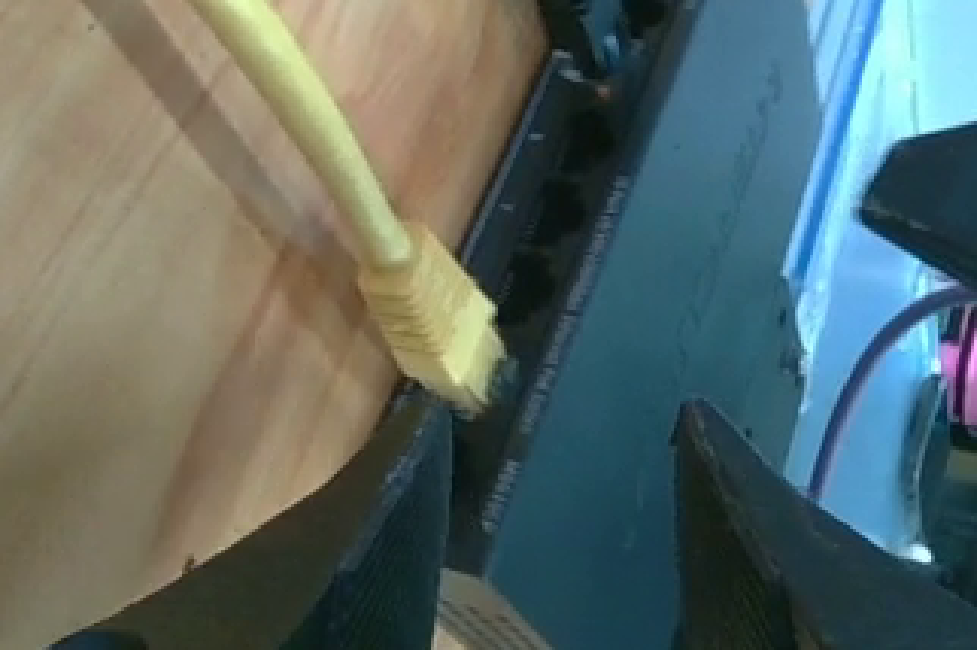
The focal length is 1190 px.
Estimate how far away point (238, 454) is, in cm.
14.8
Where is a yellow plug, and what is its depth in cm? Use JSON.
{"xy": [429, 308], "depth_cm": 15.1}
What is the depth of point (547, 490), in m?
0.174
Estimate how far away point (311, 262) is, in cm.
15.5
